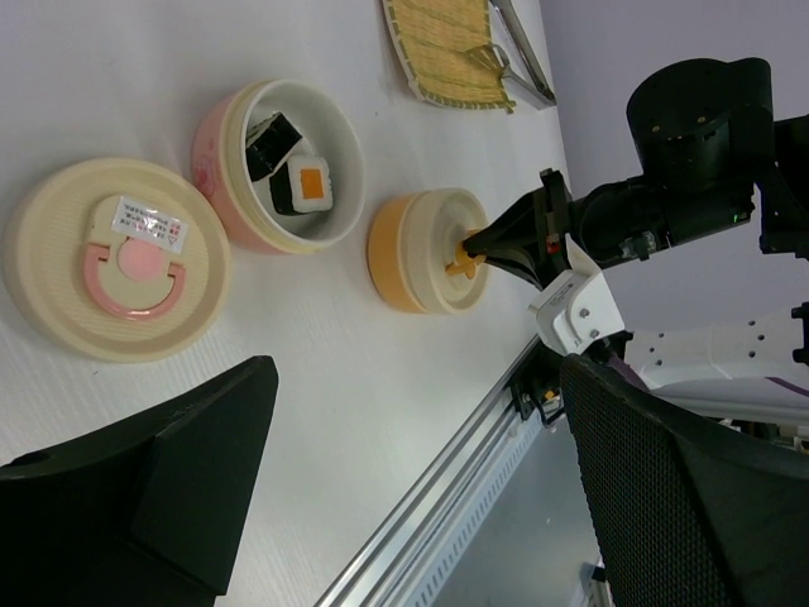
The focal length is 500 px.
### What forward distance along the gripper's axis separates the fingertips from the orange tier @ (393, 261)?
223mm

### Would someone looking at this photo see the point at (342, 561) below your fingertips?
yep

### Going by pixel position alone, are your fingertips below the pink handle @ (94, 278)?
yep

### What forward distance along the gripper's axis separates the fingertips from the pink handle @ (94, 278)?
94mm

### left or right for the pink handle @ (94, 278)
left

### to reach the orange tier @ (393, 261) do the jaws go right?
nope

